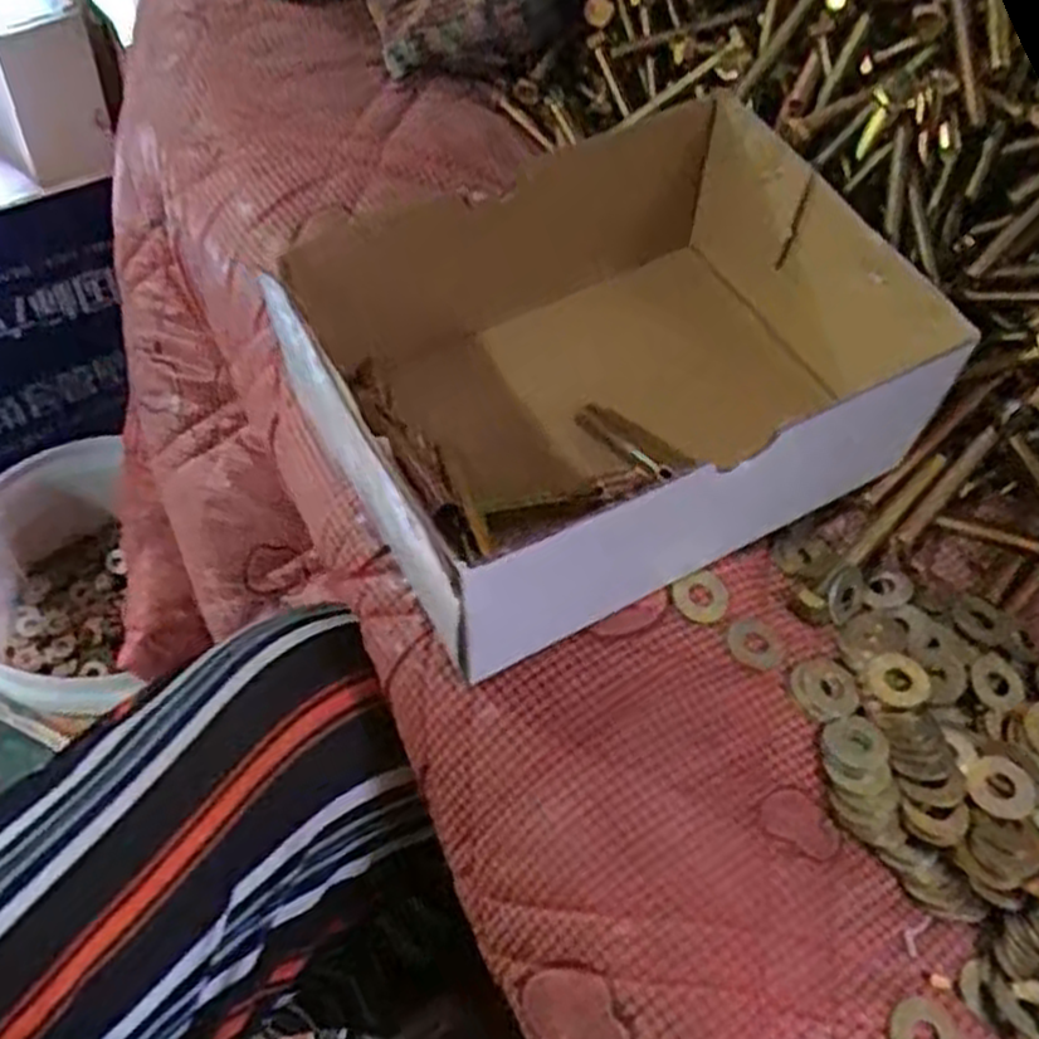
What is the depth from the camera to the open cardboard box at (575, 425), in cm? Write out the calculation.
Edges: (402, 575), (947, 298)
Actual size parallel to the image plane ≈ 20.5 cm
Size in the image = √((947 − 402)² + (575 − 298)²) = 611 px
Focal length ≈ 990 px
Distance = focal length × actual size ÷ size in the image = 990 × 20.5 ÷ 611 = 33.2 cm
